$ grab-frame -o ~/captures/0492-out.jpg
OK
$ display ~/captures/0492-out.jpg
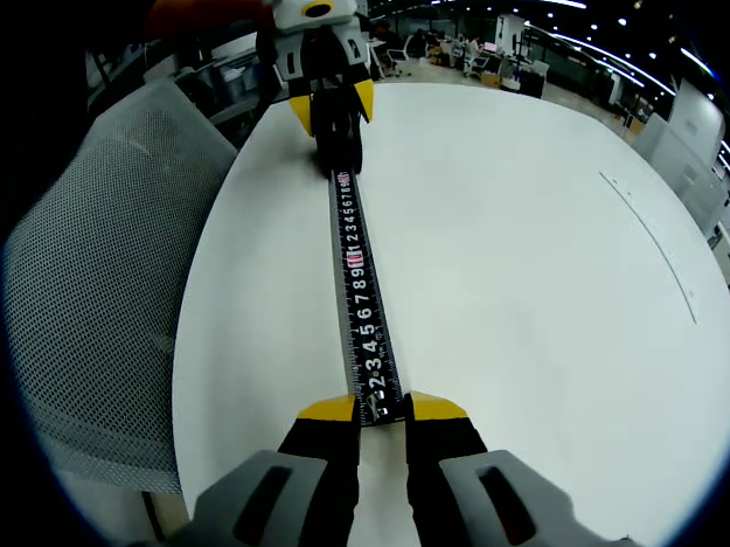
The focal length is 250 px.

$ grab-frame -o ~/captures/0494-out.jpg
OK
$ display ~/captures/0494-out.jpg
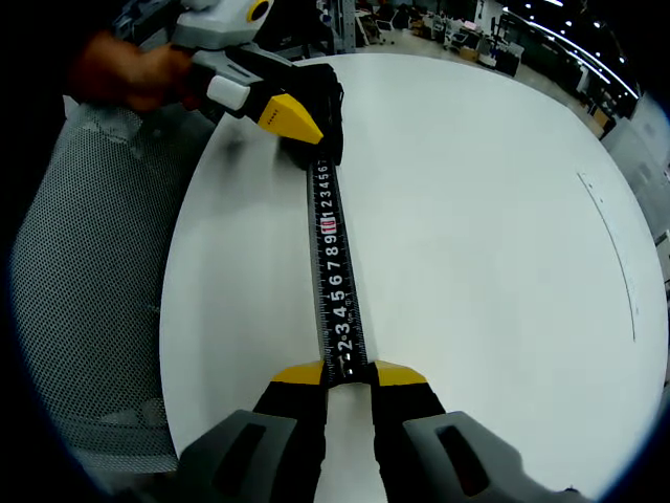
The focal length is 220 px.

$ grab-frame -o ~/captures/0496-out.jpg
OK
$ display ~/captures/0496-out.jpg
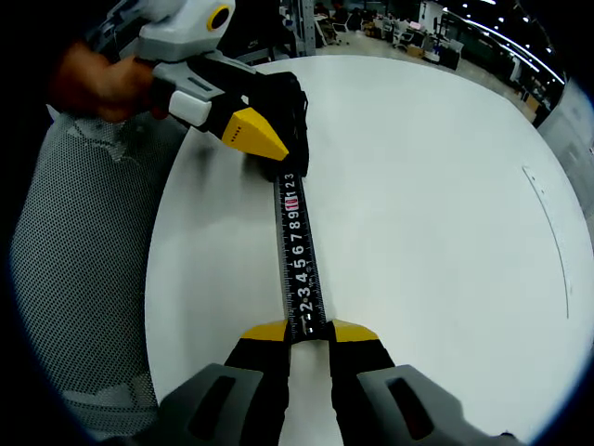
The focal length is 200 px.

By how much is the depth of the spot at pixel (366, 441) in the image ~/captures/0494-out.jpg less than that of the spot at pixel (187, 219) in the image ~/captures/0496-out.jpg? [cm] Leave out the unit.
7.0
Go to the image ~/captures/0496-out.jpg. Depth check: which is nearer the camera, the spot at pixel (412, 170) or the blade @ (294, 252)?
blade @ (294, 252)
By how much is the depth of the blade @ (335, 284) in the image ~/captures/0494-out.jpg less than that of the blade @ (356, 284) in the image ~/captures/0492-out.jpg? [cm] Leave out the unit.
2.6
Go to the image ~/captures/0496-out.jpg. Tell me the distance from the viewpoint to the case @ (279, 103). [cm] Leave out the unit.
13.2
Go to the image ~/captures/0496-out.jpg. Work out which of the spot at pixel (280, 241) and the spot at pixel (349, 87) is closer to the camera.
spot at pixel (280, 241)
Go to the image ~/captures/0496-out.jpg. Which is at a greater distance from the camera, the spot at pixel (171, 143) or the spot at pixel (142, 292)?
spot at pixel (171, 143)
